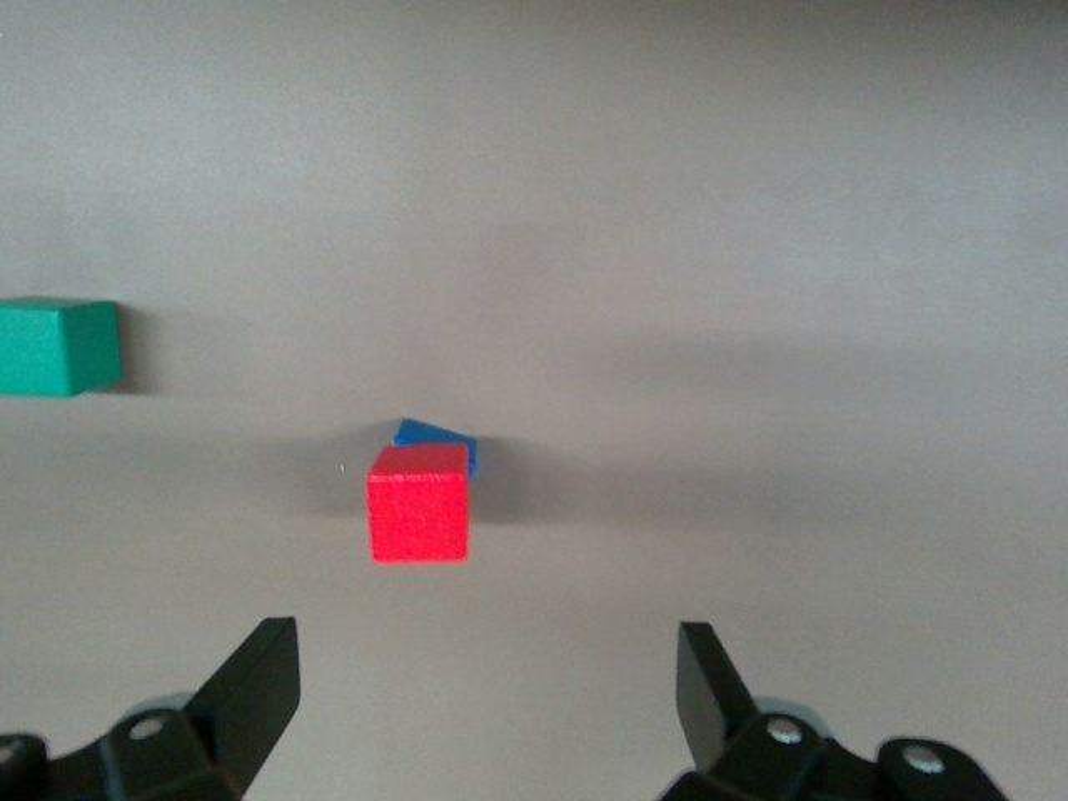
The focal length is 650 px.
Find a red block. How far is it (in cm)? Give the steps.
Position in the image: (418, 483)
Edges: (367, 503), (468, 503)
Span in pixels = 468 − 367 = 101 px
Real span ≈ 5.1 cm
Distance from the camera = focal length × real span ÷ span in pixels = 650 × 5.1 ÷ 101 = 32.8 cm
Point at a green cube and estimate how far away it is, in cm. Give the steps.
Position in the image: (57, 341)
Edges: (60, 299), (60, 396)
Span in pixels = 396 − 299 = 97 px
Real span ≈ 5.2 cm
Distance from the camera = focal length × real span ÷ span in pixels = 650 × 5.2 ÷ 97 = 34.8 cm
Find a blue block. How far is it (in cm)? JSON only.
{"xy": [413, 433], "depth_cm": 40.0}
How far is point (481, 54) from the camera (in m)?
0.36
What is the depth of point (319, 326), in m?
0.40
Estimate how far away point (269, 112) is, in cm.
36.5
